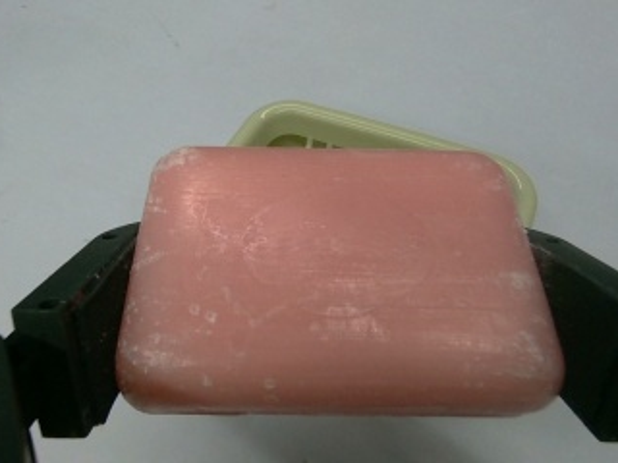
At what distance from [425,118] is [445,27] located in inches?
3.19

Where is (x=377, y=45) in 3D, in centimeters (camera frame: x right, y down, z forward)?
(4.2, -11.4, 25.9)

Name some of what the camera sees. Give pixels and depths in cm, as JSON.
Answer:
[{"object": "pink soap bar", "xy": [340, 284], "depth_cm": 7.0}, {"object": "white table", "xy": [460, 58], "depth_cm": 24.6}]

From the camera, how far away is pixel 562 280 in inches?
3.06

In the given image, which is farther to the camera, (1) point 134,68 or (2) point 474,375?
(1) point 134,68

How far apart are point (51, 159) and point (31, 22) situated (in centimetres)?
16.2

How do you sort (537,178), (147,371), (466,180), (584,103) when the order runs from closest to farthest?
1. (147,371)
2. (466,180)
3. (537,178)
4. (584,103)

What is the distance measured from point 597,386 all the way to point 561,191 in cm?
14.4

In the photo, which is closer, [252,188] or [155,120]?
[252,188]

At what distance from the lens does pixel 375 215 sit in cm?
7.7

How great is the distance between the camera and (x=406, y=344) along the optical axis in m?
0.07

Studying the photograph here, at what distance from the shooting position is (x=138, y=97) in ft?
0.83

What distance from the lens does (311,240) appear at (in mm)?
74

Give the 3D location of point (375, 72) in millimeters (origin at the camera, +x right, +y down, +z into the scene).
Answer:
(38, -93, 245)

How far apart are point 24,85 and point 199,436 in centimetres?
25.9

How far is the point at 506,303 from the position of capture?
7.0cm

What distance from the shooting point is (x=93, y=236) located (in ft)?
0.65

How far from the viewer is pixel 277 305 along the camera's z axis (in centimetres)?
6.8
